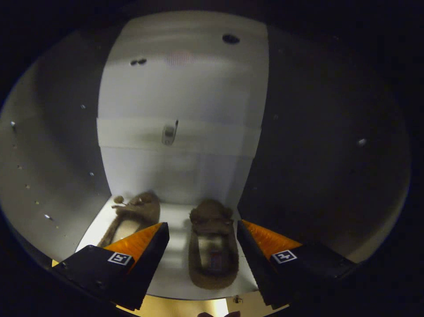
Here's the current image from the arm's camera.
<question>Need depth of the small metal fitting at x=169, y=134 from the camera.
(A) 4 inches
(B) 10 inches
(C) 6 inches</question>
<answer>B</answer>
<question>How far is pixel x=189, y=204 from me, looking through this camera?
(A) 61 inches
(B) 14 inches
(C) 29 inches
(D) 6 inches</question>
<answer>B</answer>
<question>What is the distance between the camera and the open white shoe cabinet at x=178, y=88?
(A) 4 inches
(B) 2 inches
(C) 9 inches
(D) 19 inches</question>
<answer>C</answer>
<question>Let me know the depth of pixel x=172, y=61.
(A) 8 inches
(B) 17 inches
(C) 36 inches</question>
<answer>A</answer>
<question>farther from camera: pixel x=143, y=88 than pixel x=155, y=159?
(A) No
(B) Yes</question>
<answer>A</answer>
